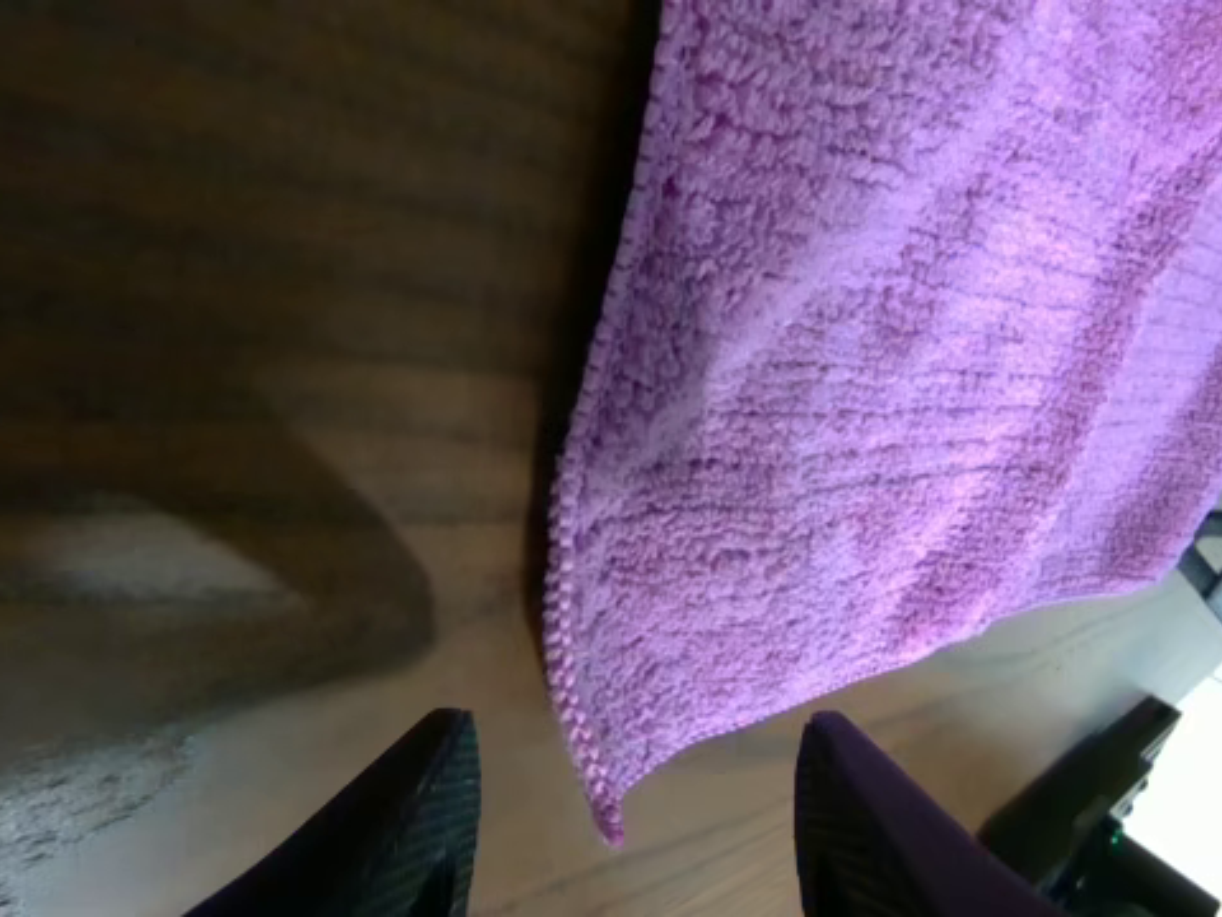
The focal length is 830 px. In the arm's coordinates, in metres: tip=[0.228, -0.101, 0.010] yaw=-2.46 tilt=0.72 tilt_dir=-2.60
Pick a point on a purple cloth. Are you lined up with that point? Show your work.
Purple cloth: at (983, 194)
Going straight down, the gripper lands at: (496, 632)
Gap right in the picture ≈ 0.093 m
Gap up in the picture ≈ 0.045 m
Picture right, in the arm's axes = (cos(yaw), sin(yaw)) = (cos(-2.46), sin(-2.46)) = (-0.777, -0.630)
Picture up, in the arm's axes = (-sin(yaw), cos(yaw)) = (0.630, -0.777)
Move = gap right × picture right + gap up × picture up = 0.093 × (-0.777, -0.630) + 0.045 × (0.630, -0.777) = (-0.044, -0.094) m
New position = tip + move = (0.228, -0.101) + (-0.044, -0.094) = (0.184, -0.195) m
Length of the move = √((-0.044)² + (-0.094)²) = 0.104 m
Lined up (within 0.02 m)? 0.104 ≥ 0.02, so no
